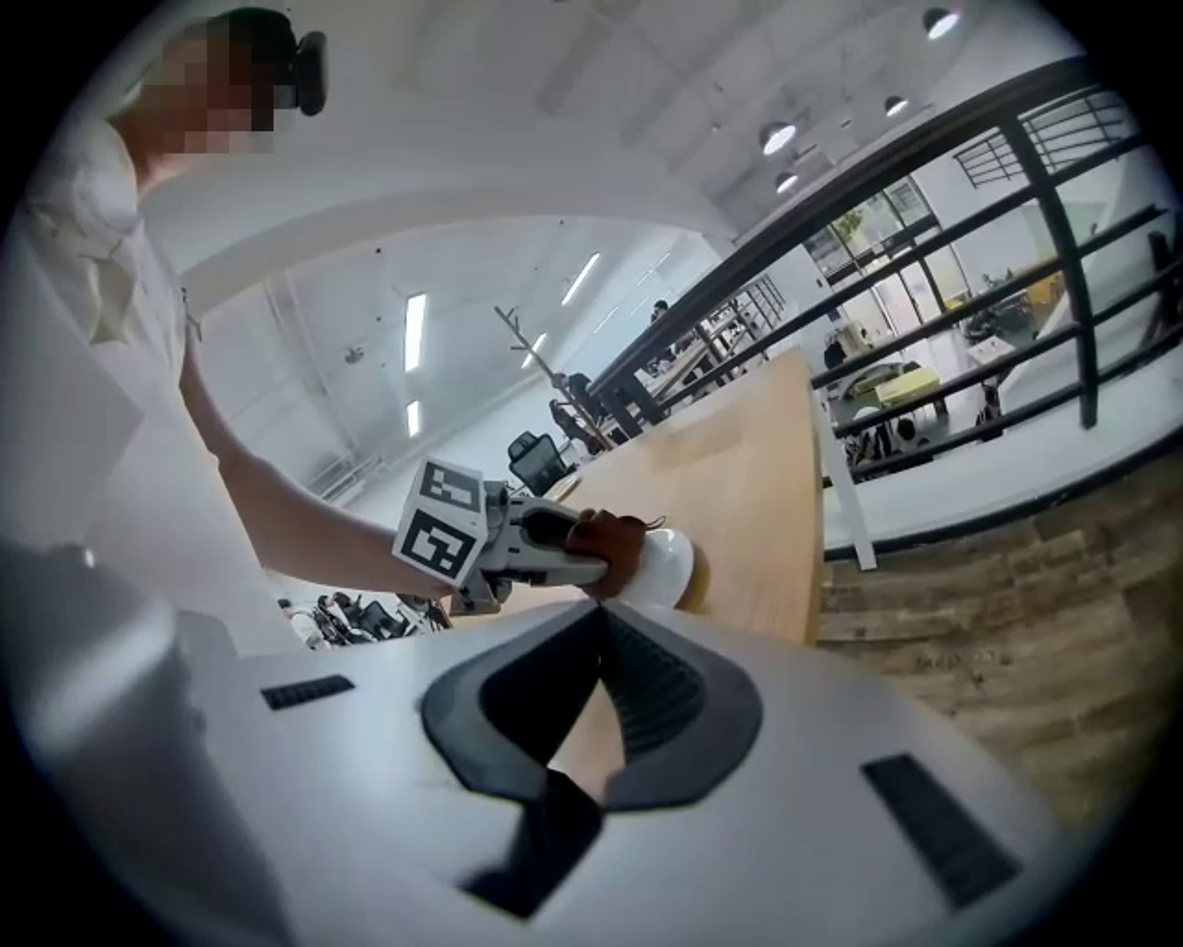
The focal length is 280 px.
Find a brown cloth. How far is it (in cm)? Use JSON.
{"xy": [610, 537], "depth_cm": 26.6}
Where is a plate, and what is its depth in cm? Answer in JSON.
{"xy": [668, 557], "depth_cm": 26.9}
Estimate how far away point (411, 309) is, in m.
2.058
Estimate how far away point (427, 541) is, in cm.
19.3
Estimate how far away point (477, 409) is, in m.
4.945
